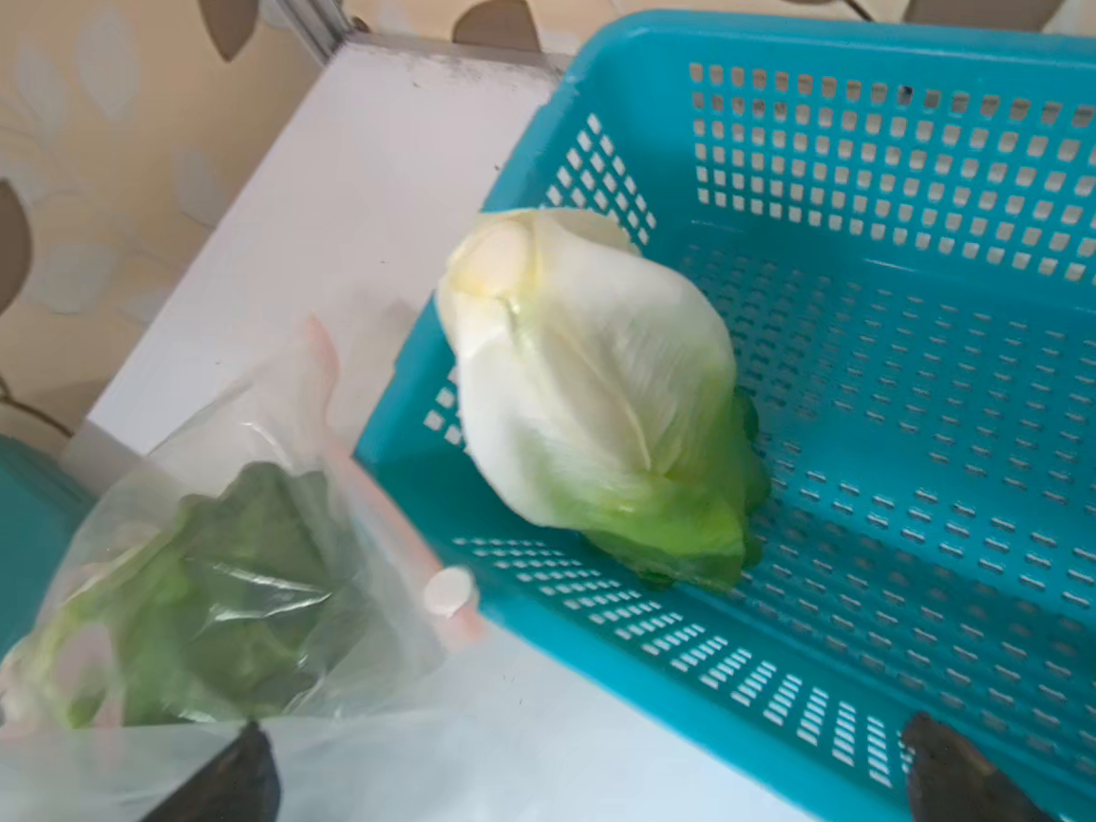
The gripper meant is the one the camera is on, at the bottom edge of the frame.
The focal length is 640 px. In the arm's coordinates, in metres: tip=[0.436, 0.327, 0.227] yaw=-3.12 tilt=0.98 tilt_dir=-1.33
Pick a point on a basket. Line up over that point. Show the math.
Basket: pixel (1037, 60)
Going straight down, the gripper lands at: (734, 769)
Error right in the image ~ 0.144 m
Error up in the image ~ 0.215 m
Image right, in the arm's axes = (cos(yaw), sin(yaw)) = (cos(-3.12), sin(-3.12)) = (-1.000, -0.022)
Image up, in the arm's axes = (-sin(yaw), cos(yaw)) = (0.022, -1.000)
Move = error right * image right + error up * image up = 0.144 * (-1.000, -0.022) + 0.215 * (0.022, -1.000) = (-0.139, -0.218) m
Goal = tip + move = (0.436, 0.327) + (-0.139, -0.218) = (0.297, 0.109) m
Distance to move = sqrt((-0.139)**2 + (-0.218)**2) = 0.259 m
Lined up before moving (within 0.02 m)? 0.259 >= 0.02, so no
